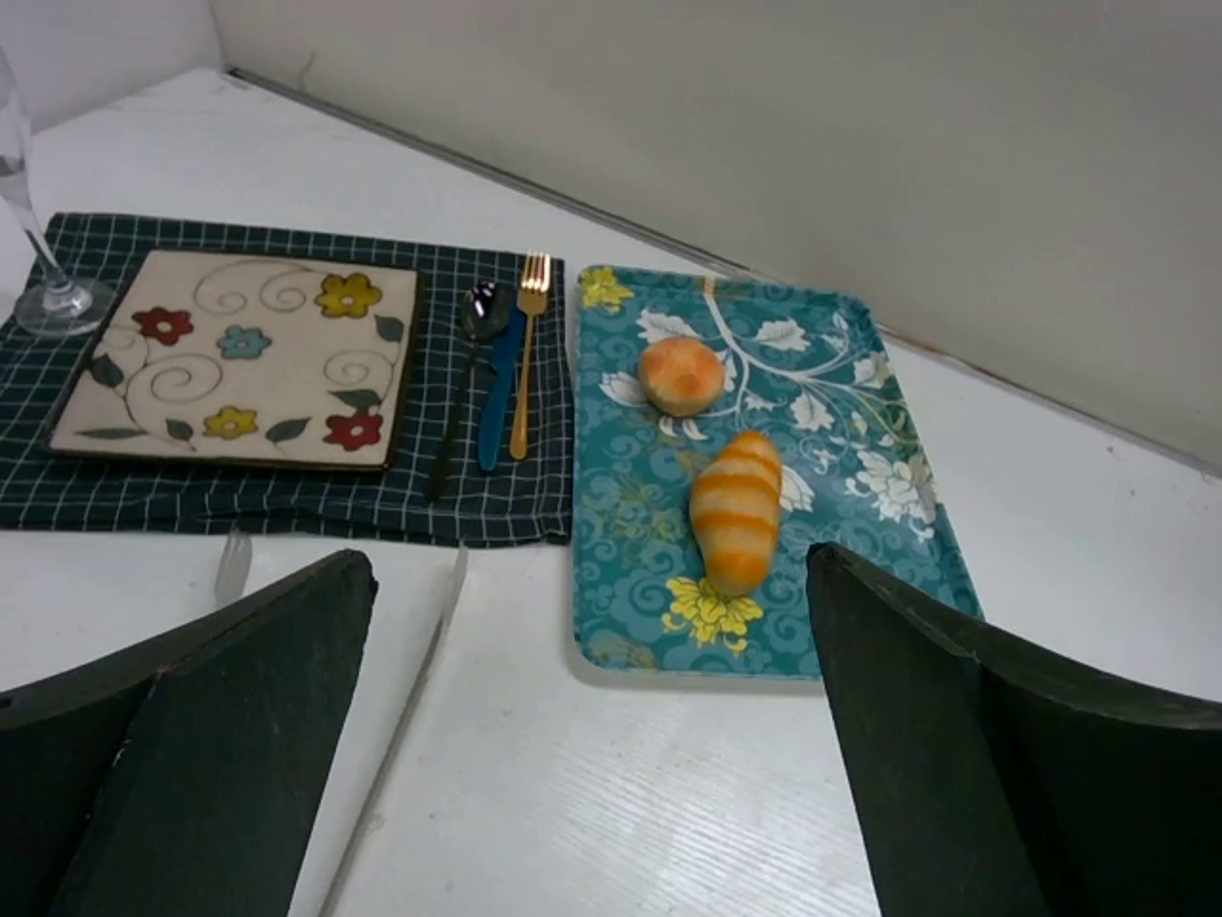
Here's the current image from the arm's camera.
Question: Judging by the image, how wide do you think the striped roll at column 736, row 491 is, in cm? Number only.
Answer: 5.7

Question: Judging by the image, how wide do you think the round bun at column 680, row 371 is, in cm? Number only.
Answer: 6.0

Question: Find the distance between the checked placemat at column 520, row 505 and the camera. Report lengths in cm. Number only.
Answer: 49.4

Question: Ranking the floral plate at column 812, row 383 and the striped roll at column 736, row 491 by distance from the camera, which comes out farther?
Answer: floral plate

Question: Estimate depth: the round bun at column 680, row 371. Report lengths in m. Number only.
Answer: 0.547

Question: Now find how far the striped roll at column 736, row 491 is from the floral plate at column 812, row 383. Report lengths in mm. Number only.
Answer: 179

